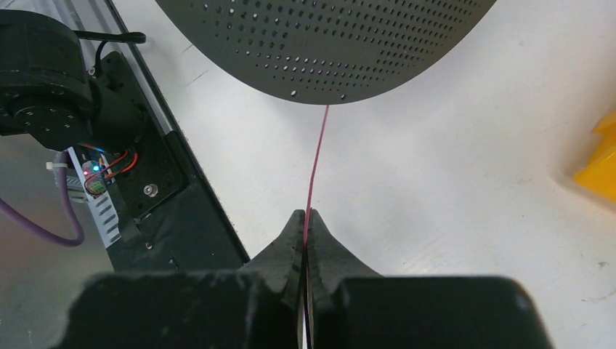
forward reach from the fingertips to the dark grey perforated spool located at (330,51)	2 in
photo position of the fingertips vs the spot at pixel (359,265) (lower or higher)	higher
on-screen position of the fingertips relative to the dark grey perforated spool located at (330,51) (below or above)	below
